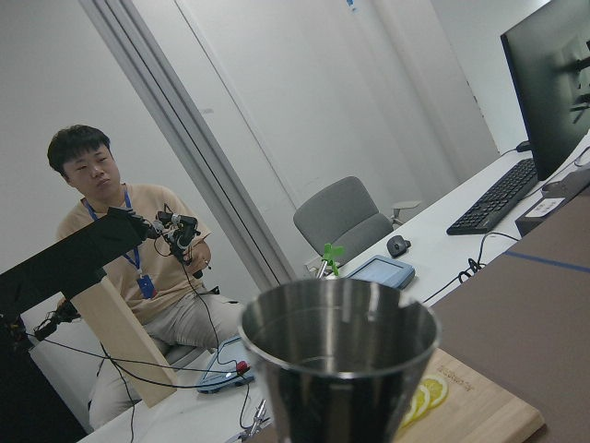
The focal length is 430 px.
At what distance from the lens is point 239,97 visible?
258.8 centimetres

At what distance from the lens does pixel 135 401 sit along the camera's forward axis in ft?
4.50

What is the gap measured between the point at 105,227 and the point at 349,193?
131.9cm

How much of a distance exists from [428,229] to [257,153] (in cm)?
149.2

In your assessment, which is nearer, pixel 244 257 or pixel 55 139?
pixel 244 257

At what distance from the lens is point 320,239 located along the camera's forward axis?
2122 mm

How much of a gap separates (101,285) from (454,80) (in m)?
1.99

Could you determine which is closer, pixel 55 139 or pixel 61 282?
pixel 61 282

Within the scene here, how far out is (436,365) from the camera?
0.60 m

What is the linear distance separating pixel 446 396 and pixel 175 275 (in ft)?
4.38

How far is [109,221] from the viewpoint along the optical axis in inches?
46.26

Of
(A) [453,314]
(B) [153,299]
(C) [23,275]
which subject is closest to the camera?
(A) [453,314]

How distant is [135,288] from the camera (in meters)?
1.65

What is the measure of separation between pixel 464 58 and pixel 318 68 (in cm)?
91.9

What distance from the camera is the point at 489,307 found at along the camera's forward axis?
2.260ft

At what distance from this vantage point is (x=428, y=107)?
2.52 meters

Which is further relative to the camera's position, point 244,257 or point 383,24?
point 383,24

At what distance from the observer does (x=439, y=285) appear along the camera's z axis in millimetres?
1040

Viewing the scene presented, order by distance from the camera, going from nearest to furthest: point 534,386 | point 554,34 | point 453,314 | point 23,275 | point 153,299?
1. point 534,386
2. point 453,314
3. point 554,34
4. point 23,275
5. point 153,299

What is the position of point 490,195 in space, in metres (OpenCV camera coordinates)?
(0.603, -0.089, 1.322)

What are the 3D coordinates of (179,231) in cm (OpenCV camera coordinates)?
(-35.1, 2.2, 129.3)

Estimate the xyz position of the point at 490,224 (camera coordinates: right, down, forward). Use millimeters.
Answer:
(529, 2, 1161)

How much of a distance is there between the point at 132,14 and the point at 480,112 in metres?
2.08
